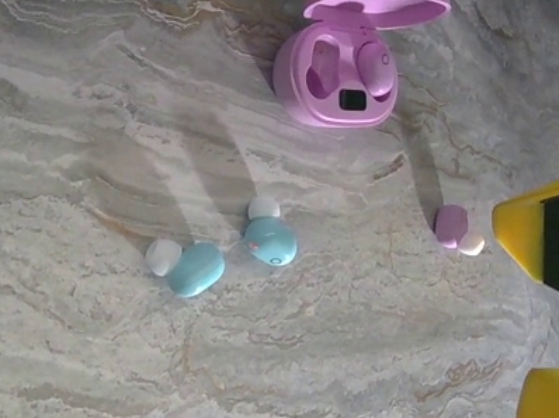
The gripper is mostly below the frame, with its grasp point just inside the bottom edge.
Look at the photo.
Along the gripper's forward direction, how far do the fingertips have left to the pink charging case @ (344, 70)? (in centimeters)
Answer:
~15.0 cm
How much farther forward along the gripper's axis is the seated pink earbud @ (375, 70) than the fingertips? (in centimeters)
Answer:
~15.4 cm
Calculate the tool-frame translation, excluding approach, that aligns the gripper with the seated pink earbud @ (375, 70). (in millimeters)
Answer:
right 55 mm / up 22 mm
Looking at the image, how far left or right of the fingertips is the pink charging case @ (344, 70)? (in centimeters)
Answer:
right 4.2 cm
